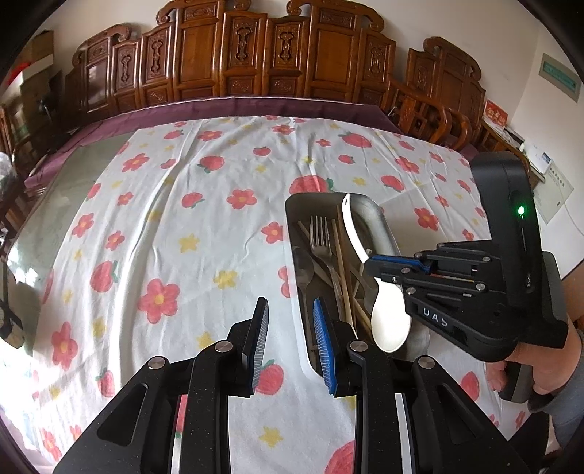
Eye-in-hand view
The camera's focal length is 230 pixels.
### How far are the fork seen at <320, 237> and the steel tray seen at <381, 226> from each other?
7.8 centimeters

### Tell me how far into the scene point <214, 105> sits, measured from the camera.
83.1 centimeters

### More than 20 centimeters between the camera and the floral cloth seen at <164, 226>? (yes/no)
Yes

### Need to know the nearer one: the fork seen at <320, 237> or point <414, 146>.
The fork seen at <320, 237>

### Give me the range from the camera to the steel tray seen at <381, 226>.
26.0 centimeters

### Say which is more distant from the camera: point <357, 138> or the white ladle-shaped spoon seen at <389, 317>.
Point <357, 138>

